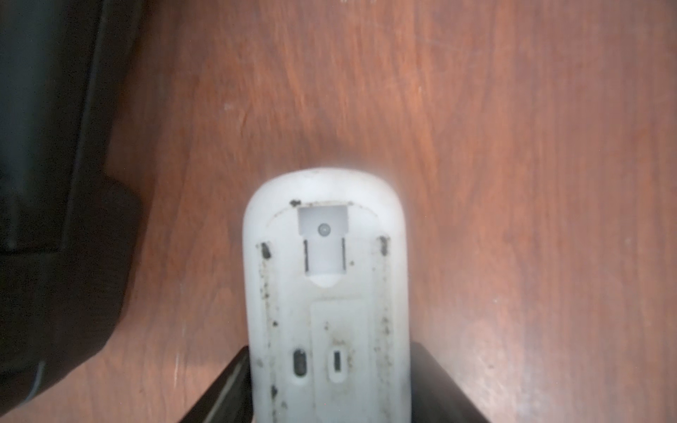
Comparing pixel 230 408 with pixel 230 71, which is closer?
pixel 230 408

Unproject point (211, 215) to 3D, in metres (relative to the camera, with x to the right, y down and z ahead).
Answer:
(-0.051, 0.000, 0.099)

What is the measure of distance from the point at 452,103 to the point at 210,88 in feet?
0.31

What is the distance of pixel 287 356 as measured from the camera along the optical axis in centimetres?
6.8

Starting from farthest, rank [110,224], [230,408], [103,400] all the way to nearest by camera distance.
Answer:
1. [103,400]
2. [110,224]
3. [230,408]

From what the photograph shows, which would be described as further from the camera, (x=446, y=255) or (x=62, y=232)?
(x=446, y=255)

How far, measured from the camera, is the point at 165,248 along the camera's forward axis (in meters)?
0.10

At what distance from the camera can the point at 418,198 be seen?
3.67 inches

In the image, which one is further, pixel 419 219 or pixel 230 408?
pixel 419 219

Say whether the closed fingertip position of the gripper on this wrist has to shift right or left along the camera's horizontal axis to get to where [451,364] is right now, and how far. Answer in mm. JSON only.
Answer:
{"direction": "right", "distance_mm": 48}

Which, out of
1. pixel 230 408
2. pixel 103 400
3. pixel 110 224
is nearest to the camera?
pixel 230 408

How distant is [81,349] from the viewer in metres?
0.08

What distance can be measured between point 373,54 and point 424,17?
0.073 feet

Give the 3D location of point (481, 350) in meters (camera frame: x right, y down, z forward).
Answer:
(0.060, 0.051, 0.096)

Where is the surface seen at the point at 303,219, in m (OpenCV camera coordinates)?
(-0.009, 0.001, 0.069)

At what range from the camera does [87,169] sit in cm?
7.0

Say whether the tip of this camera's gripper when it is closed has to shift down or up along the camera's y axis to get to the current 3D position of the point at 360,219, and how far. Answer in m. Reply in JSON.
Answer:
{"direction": "up", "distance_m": 0.049}

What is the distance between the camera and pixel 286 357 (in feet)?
0.23

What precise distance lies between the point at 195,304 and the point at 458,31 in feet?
0.48

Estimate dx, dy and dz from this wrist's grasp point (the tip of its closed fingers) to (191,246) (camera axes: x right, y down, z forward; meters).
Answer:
(-0.060, -0.038, 0.005)

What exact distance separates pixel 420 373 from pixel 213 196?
98 millimetres

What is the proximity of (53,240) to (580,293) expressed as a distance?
0.18m

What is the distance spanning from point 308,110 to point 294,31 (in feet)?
0.09

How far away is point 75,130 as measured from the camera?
0.210 feet

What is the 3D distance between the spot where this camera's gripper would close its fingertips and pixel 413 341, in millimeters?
32

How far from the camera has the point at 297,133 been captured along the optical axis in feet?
0.31

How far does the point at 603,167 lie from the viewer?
0.09 m
